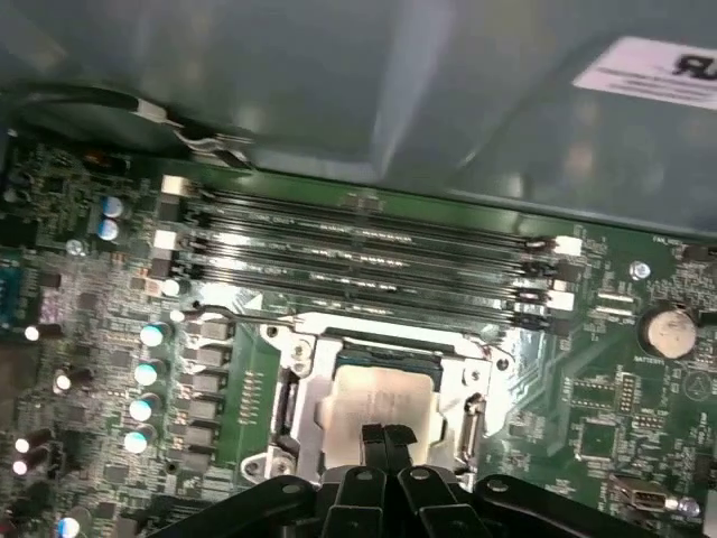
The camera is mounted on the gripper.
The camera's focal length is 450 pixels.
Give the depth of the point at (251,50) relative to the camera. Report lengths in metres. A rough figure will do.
roughly 0.09 metres
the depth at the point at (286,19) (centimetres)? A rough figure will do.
roughly 8 centimetres
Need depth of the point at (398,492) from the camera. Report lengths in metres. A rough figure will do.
roughly 0.11 metres
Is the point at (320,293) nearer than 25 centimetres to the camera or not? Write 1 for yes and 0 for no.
1
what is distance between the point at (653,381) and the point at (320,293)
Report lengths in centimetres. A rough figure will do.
roughly 14 centimetres
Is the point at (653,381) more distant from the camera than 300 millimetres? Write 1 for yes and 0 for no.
0
